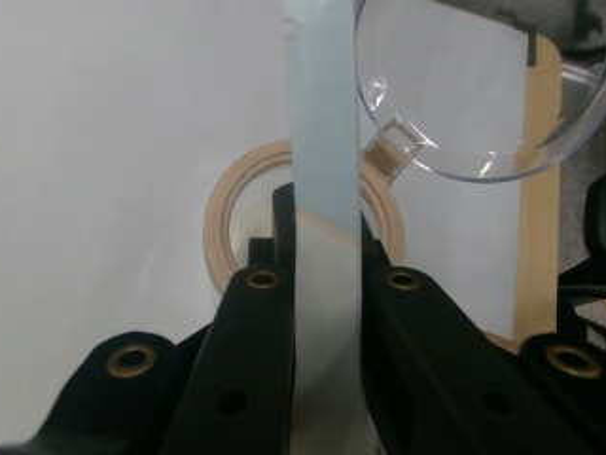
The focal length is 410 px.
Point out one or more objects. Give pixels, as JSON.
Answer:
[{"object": "narrow upright strip", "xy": [320, 190]}, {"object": "clear round plastic lid", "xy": [489, 86]}]

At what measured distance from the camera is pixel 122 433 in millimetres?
48

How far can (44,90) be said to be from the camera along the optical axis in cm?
25.4

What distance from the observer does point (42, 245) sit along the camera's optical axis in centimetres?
22.7

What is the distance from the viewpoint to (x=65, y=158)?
243 mm

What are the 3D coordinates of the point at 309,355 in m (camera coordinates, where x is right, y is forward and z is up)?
(0.001, 0.073, -0.023)

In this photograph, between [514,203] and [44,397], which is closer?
[44,397]

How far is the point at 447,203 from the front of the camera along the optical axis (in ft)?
0.938

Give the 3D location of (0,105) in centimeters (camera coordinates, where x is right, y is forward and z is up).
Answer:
(-18.9, 24.6, 7.6)

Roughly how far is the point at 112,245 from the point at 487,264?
23.8 centimetres

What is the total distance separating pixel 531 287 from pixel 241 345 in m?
0.272

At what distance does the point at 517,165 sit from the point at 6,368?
0.832 ft

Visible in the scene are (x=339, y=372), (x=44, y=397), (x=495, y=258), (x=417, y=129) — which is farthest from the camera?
(x=495, y=258)

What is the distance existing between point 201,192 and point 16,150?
0.115 meters

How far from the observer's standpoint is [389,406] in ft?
0.227

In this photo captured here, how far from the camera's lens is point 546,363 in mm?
62

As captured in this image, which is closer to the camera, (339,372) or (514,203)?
(339,372)

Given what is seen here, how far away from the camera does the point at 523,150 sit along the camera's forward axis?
0.461 feet
